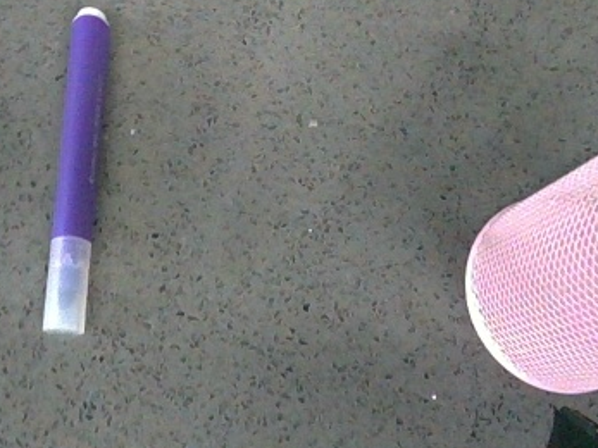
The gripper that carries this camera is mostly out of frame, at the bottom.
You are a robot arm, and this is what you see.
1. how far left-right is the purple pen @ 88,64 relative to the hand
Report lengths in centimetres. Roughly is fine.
Estimate: 5cm to the left.
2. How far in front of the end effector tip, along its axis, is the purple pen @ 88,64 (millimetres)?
Approximately 201mm.
